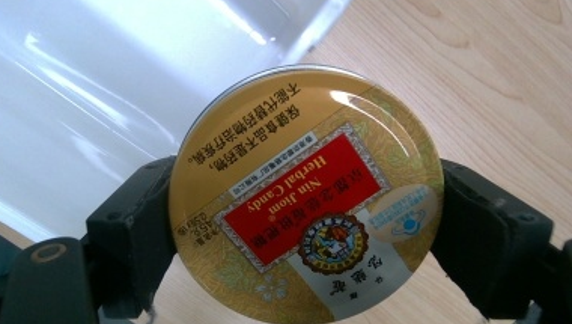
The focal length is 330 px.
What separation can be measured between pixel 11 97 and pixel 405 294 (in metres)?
0.350

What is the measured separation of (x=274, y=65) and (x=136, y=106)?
0.106m

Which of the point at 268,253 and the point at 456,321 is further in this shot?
the point at 456,321

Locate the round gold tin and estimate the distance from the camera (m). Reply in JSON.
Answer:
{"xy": [304, 196], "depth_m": 0.078}

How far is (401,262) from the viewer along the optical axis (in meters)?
0.086

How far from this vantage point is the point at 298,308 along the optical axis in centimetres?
8.6

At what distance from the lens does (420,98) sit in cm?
26.2

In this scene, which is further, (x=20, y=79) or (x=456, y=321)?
(x=456, y=321)

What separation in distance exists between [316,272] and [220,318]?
22.8 centimetres

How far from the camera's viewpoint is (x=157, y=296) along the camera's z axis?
0.265 meters

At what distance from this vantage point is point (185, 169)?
0.249 ft

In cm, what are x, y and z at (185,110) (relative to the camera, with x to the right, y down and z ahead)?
(-7.4, -3.8, 24.0)

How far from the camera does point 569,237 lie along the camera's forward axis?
302mm

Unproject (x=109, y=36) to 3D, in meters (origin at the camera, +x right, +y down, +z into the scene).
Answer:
(-0.125, -0.089, 0.224)

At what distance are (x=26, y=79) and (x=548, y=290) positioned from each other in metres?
0.295

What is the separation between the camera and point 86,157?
0.237 meters

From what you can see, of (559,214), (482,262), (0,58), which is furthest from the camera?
(559,214)

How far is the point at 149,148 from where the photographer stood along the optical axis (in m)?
0.242
